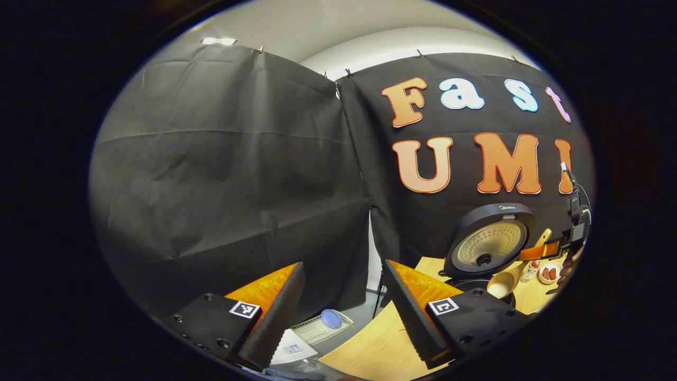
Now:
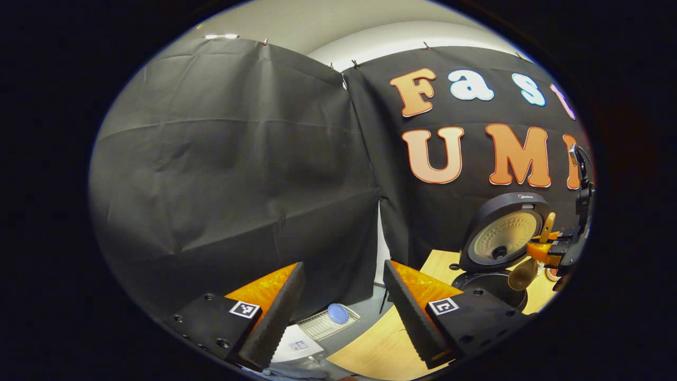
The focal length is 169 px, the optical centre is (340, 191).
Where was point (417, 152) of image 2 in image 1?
[406, 162]
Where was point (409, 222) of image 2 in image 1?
[399, 230]
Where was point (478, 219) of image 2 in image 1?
[461, 228]
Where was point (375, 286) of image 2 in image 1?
[368, 292]
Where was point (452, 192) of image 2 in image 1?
[440, 201]
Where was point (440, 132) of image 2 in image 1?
[429, 142]
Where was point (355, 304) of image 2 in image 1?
[348, 310]
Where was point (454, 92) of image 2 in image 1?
[444, 101]
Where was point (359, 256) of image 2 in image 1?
[350, 263]
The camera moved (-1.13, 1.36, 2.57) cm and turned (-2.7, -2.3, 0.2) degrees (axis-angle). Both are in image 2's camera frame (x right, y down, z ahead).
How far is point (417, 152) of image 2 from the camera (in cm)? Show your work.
In image 1: (406, 162)
Lens distortion: too large to triangulate
Estimated depth ≈ 82.4 cm
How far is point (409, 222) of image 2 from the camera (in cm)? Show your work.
In image 1: (399, 230)
Lens distortion: too large to triangulate
Estimated depth ≈ 104.8 cm
